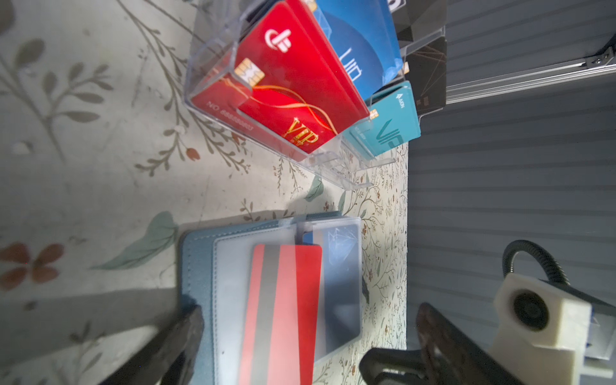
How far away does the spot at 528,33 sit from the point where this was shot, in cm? About 48.2 cm.
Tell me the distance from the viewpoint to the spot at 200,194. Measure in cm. It's roughly 10.2 cm from the lens.
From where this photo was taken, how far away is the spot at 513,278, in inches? That's 5.6 in.
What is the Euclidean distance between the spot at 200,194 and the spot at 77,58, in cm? The distance is about 5.7 cm.
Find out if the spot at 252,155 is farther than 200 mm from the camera nope
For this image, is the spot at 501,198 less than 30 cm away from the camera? nope
